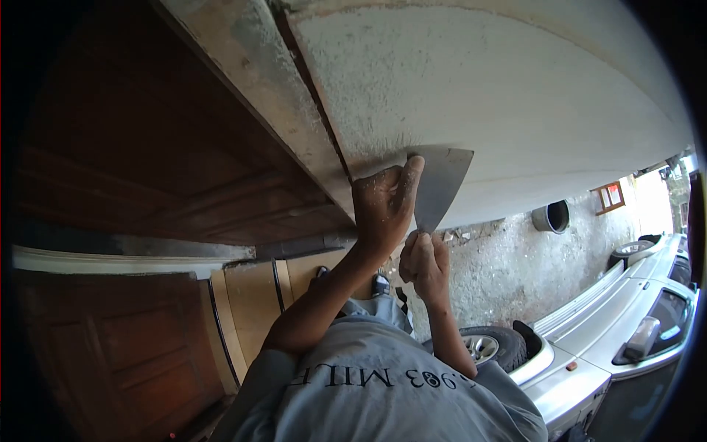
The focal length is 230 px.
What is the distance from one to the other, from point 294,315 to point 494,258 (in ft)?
5.685

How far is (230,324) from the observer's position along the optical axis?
1.175 m

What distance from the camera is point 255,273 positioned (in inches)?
48.67

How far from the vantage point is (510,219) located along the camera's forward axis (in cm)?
160.2

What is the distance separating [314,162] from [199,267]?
1.195 metres

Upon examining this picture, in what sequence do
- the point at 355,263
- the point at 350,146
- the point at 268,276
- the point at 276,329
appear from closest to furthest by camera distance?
1. the point at 350,146
2. the point at 355,263
3. the point at 276,329
4. the point at 268,276

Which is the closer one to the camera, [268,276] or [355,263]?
[355,263]

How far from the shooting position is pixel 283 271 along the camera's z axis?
1329 mm

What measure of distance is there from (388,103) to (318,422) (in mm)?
257

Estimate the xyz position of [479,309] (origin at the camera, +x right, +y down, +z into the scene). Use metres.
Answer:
(0.934, 0.621, 1.522)

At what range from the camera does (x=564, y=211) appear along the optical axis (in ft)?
4.729

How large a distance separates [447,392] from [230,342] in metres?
1.366

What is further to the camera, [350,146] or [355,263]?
[355,263]

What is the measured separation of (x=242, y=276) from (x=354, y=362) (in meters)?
1.248

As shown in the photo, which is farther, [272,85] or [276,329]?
[276,329]

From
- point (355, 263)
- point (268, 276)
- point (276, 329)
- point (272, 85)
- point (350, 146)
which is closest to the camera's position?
point (272, 85)

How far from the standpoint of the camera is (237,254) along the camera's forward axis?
4.203ft

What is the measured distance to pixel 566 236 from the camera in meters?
1.618

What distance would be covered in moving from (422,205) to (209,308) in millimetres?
1355

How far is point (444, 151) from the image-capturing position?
0.672 feet

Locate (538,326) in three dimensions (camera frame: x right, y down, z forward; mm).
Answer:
(1211, 652, 1069)

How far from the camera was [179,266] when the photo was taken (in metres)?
0.835

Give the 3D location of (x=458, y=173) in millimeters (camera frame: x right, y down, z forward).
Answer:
(105, -61, 220)
